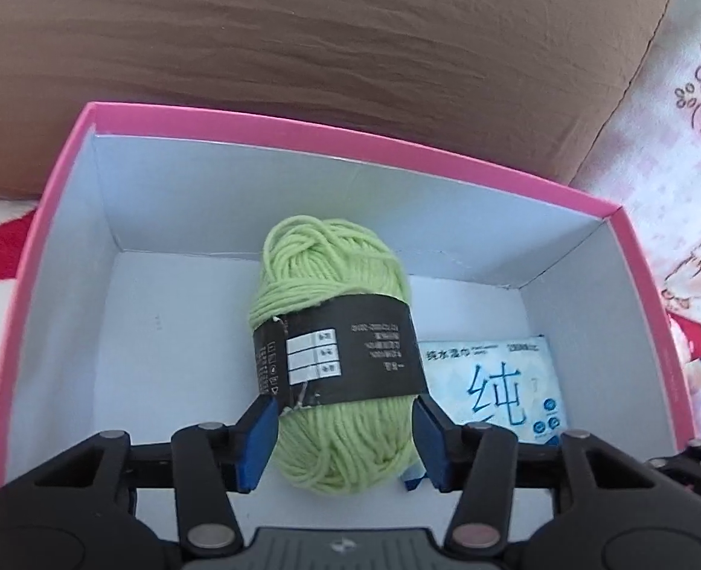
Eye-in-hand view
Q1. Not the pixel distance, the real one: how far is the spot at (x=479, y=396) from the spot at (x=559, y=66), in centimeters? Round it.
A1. 19

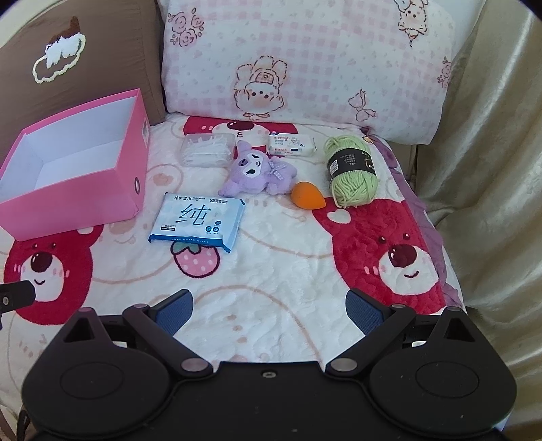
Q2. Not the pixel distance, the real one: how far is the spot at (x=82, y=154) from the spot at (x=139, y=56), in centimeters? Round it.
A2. 23

